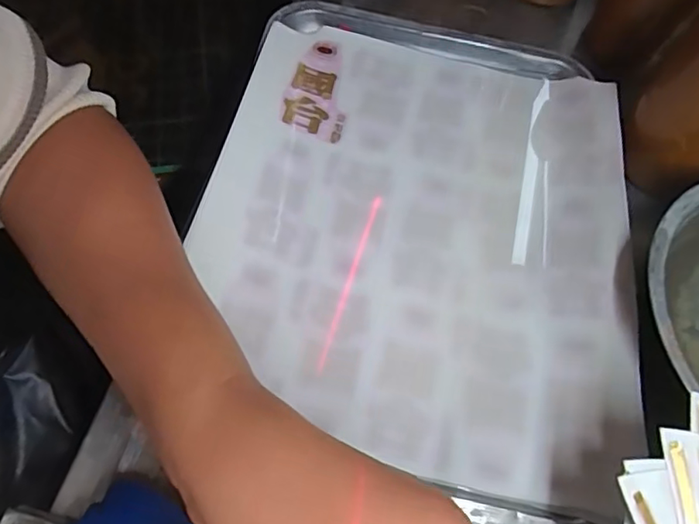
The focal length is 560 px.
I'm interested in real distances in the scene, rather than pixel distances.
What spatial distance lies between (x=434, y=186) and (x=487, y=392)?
5.60 inches

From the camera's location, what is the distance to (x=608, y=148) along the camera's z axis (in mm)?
398

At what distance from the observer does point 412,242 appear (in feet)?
1.22

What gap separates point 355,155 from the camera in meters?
0.40

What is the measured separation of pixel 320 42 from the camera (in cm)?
43.4

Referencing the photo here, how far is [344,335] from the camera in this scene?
13.22 inches

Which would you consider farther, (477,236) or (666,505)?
(477,236)

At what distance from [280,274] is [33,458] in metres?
0.18

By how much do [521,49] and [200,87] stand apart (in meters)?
0.39

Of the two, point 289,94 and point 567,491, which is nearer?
point 567,491

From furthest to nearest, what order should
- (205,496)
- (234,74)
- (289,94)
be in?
(234,74) > (289,94) > (205,496)

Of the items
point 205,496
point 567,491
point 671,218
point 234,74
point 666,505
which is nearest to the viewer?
point 205,496

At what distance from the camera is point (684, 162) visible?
0.39 metres

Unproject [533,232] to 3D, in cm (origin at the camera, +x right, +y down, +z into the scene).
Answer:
(12.1, -2.0, 37.8)

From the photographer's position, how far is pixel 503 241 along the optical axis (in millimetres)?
378

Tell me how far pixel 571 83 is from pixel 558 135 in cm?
5.9

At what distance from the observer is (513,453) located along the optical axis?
0.32m

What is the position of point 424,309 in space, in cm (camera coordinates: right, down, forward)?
(4.6, 2.9, 35.0)

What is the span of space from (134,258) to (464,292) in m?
0.20

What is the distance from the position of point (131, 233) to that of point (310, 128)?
19.1 cm

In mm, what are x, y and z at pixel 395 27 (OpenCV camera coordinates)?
(37, -187, 443)

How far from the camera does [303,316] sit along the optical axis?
1.106 feet
